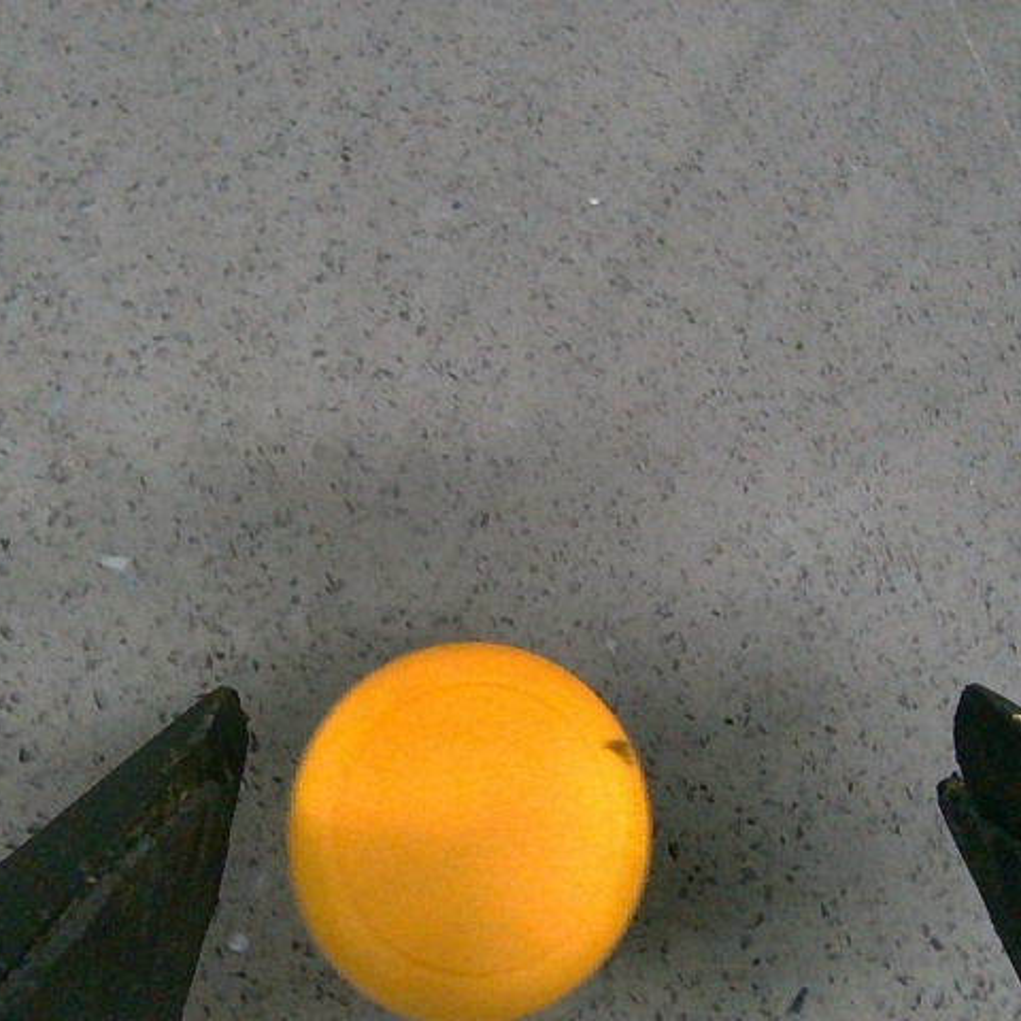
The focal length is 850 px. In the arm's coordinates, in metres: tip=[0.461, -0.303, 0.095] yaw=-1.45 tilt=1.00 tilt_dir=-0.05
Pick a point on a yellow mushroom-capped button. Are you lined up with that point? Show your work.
Yellow mushroom-capped button: pixel (471, 832)
Spot straight below the gripper: (584, 701)
Offset right in the picture ≈ -0.015 m
Offset up in the picture ≈ -0.016 m
Picture right, in the arm's axes = (cos(yaw), sin(yaw)) = (cos(-1.45), sin(-1.45)) = (0.121, -0.993)
Picture up, in the arm's axes = (-sin(yaw), cos(yaw)) = (0.993, 0.121)
Move = offset right · picture right + offset up · picture up = -0.015 · (0.121, -0.993) + (-0.016) · (0.993, 0.121) = (-0.018, 0.013) m
Goal = tip + move = (0.461, -0.303) + (-0.018, 0.013) = (0.443, -0.290) m
Distance to move = √((-0.018)² + 0.013²) = 0.022 m
Lined up (within 0.02 m)? 0.022 ≥ 0.02, so no
